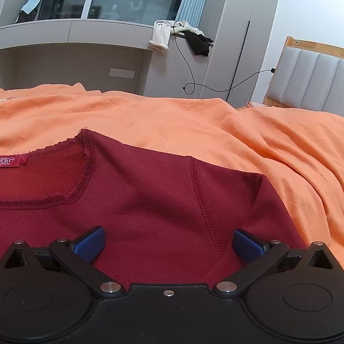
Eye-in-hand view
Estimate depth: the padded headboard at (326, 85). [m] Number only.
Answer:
0.783
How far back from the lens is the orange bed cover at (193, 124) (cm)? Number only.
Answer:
35.6
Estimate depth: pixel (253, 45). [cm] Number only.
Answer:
145.1
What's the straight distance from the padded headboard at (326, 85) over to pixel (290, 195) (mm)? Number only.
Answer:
1075
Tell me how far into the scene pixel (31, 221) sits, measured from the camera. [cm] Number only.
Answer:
10.7
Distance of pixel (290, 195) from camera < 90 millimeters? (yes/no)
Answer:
no
